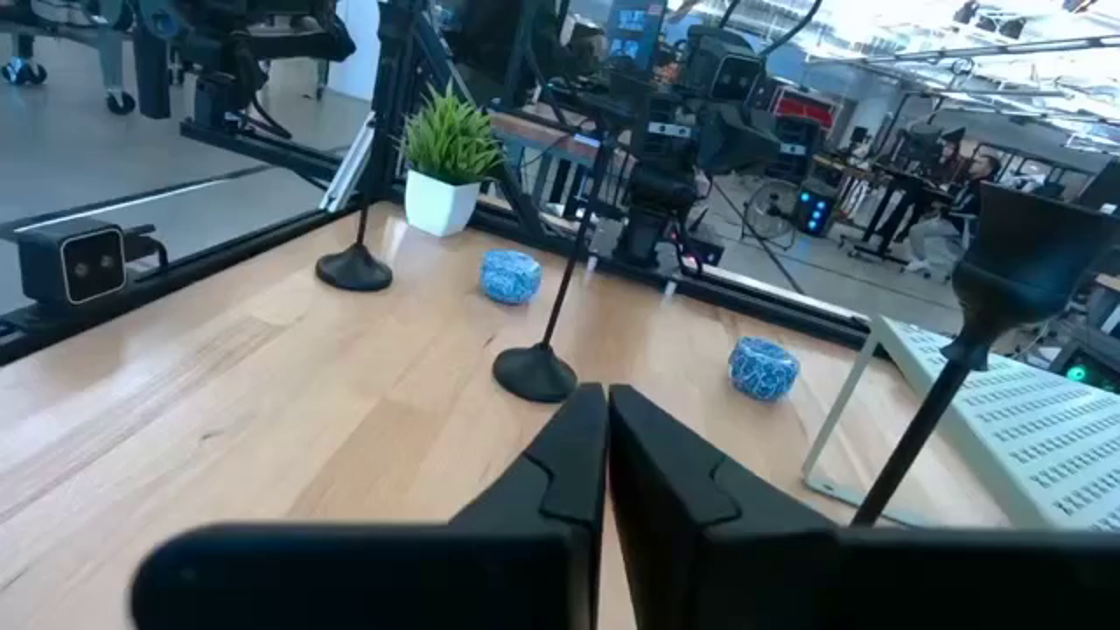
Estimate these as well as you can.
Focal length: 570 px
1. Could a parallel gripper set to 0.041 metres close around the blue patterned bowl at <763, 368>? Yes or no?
no
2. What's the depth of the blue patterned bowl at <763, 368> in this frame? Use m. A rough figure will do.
0.52 metres
